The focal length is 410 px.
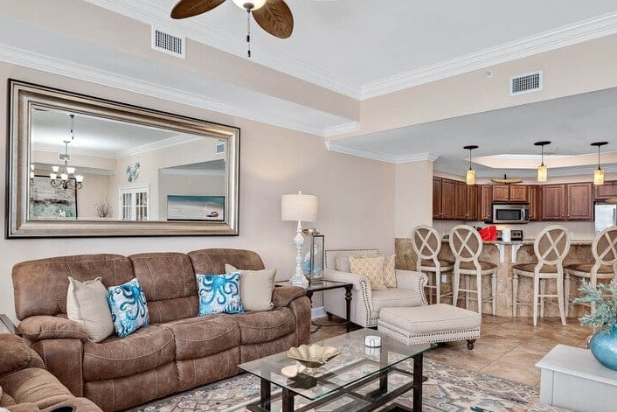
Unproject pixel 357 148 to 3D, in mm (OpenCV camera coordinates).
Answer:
(667, -751, 5598)

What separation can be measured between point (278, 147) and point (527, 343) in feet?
11.1

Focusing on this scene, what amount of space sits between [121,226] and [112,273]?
0.52 metres

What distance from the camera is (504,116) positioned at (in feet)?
13.0

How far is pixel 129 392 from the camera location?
8.45 feet

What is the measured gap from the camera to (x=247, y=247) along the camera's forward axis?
438 centimetres

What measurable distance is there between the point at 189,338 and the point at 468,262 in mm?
3868

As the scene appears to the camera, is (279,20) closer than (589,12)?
Yes

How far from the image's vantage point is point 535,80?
345cm

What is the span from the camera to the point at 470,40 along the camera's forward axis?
348cm

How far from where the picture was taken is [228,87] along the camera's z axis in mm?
3642

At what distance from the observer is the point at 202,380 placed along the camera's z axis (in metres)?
2.92

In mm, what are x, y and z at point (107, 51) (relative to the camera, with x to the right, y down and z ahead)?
(-1405, -1071, 2970)

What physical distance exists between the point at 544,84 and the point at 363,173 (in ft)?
9.16

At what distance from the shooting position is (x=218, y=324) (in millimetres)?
3065

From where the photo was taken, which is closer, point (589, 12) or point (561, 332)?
point (589, 12)

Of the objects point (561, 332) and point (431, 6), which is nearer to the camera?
point (431, 6)

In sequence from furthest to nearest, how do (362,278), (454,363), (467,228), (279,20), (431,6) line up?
1. (467,228)
2. (362,278)
3. (454,363)
4. (431,6)
5. (279,20)

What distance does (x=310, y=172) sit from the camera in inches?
201

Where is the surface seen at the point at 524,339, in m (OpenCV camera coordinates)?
(2.32, 1.45, 4.33)

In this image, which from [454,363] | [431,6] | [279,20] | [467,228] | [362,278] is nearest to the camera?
[279,20]

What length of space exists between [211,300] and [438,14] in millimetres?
2813

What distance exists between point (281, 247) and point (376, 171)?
2.19 metres
